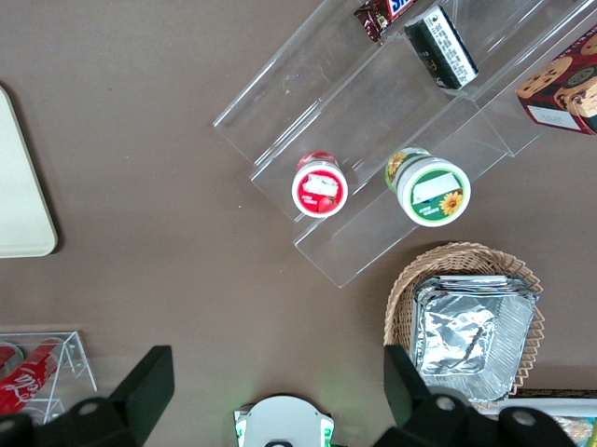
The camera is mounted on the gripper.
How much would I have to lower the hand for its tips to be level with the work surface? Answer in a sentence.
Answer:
The drop is 38.3 centimetres.
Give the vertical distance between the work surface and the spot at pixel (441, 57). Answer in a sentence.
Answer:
It's 14.1 centimetres up.
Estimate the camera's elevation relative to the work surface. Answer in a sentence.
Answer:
It's 50.8 centimetres up.
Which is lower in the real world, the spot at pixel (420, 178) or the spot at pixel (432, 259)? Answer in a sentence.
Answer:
It's the spot at pixel (432, 259).
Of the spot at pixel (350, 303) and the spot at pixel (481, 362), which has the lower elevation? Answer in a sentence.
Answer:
The spot at pixel (350, 303) is lower.
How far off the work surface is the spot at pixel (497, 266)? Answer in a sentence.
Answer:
Its height is 4.1 centimetres.
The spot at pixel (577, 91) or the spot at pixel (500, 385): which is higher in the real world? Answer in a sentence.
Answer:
The spot at pixel (577, 91) is higher.
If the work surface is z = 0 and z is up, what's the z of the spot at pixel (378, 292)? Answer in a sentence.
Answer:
It's 0.0 centimetres up.
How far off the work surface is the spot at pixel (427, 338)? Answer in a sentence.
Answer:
It's 8.0 centimetres up.
